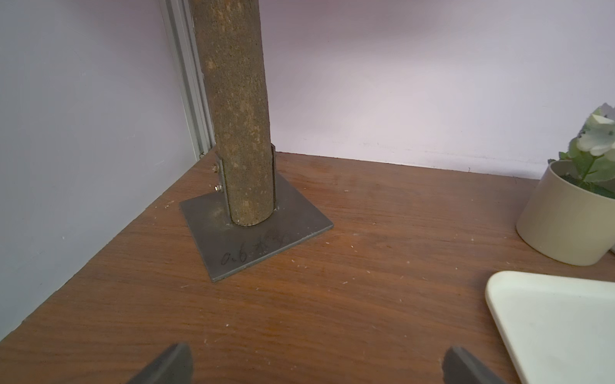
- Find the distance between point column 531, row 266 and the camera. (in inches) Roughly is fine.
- 11 inches
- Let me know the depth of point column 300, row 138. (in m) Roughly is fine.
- 0.49 meters
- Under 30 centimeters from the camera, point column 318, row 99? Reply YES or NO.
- NO
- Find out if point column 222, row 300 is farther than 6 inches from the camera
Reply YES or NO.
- YES
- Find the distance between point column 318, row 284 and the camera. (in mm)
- 255 millimeters
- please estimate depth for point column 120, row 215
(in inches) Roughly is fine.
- 14 inches
